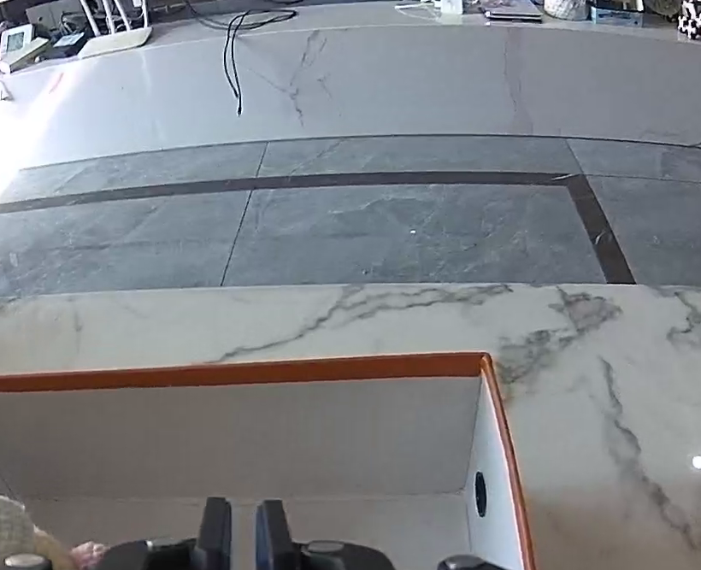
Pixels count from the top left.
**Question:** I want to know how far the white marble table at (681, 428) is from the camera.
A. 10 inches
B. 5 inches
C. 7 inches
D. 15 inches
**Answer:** D

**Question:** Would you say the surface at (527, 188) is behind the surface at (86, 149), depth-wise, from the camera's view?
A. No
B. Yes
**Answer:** A

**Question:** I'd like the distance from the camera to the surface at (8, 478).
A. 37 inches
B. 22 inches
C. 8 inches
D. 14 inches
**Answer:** D

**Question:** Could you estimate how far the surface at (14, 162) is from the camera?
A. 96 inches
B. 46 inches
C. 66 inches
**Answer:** C

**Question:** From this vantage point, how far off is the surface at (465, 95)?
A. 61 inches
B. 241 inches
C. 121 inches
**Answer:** A

